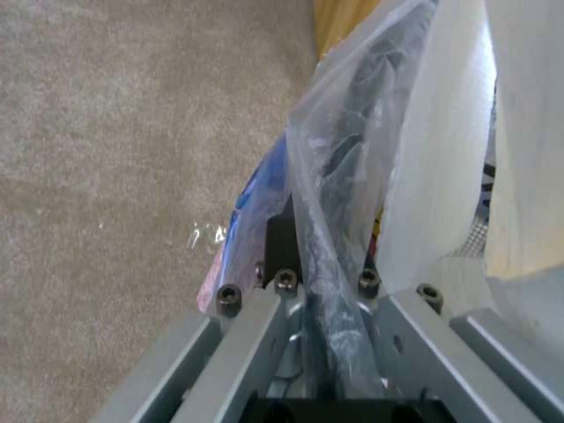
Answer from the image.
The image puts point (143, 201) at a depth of 48.4 cm.
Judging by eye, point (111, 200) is 46.7 cm from the camera.
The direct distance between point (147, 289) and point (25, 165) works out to 24.1 cm.
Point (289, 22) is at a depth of 81.6 cm.
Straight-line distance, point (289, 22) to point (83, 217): 64.7 cm.
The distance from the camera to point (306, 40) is 80.8 cm.
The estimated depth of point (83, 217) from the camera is 44.3 cm.
